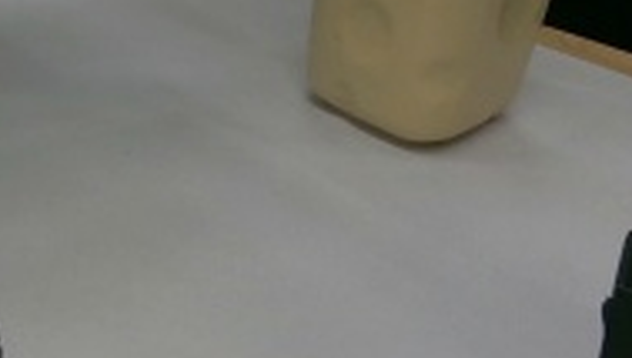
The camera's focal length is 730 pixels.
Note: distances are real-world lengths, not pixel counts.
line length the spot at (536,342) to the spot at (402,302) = 4.3 centimetres
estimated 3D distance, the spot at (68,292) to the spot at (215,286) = 4.8 centimetres
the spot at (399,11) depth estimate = 30.4 centimetres
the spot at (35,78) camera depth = 34.9 centimetres
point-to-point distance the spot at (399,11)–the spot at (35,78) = 17.8 centimetres
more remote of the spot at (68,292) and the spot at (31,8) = the spot at (31,8)
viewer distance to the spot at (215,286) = 23.7 centimetres
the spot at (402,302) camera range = 24.3 centimetres
